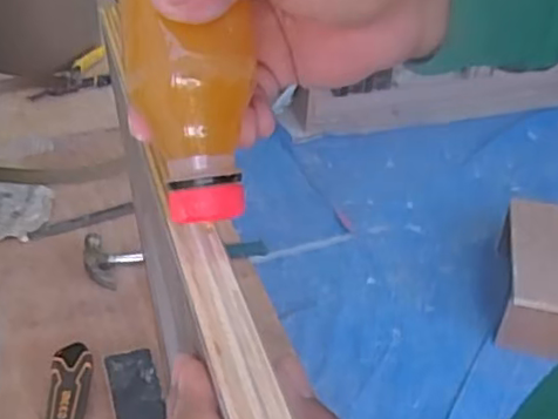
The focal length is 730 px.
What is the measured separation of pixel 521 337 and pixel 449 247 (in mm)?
369

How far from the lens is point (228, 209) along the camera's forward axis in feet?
0.93

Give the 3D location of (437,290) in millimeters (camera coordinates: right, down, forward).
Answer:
(389, 203, 1884)

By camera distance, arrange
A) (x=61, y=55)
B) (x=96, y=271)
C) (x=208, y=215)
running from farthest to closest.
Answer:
(x=61, y=55) → (x=96, y=271) → (x=208, y=215)

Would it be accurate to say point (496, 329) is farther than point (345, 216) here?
No

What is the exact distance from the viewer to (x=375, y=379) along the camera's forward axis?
164.1 cm

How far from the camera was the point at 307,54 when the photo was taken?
32.5 cm

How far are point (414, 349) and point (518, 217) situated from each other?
1.355ft

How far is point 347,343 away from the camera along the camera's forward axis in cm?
171.1

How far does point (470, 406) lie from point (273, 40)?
141.9cm

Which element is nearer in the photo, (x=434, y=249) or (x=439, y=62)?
(x=439, y=62)

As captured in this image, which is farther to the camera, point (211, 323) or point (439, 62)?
point (439, 62)

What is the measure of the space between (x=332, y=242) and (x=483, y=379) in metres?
0.56

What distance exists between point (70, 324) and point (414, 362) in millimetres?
1002

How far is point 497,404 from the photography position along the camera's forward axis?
5.270 feet

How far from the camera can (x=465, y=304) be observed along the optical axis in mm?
1848

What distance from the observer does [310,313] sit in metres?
1.76

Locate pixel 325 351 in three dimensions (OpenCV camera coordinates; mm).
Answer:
(101, 321, 1670)

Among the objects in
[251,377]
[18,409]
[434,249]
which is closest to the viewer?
[251,377]

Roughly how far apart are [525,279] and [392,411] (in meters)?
0.42

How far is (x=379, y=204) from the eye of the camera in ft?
7.03

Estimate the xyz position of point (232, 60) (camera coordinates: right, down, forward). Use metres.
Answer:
(-0.018, -0.056, 0.274)

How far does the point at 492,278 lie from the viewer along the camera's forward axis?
6.334ft
